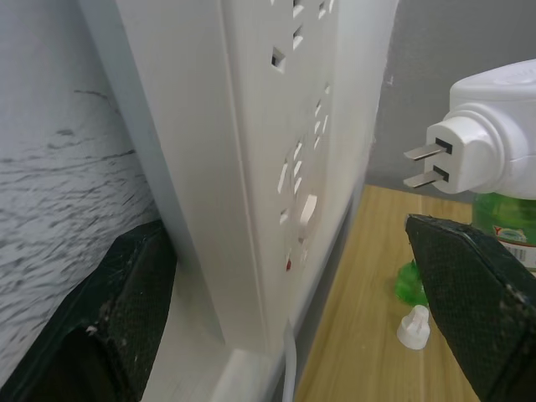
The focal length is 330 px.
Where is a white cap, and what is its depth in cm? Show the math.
Pixel: (414, 330)
Endpoints: (408, 346), (423, 305)
Size in pixels = √((423 - 408)² + (346 - 305)²) = 44 px
True size ≈ 4.1 cm
Depth = focal length · true size / size in pixels = 330 · 4.1 / 44 = 30.7 cm
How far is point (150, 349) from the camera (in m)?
0.071
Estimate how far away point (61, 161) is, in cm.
6.5
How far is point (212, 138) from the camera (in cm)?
6.3
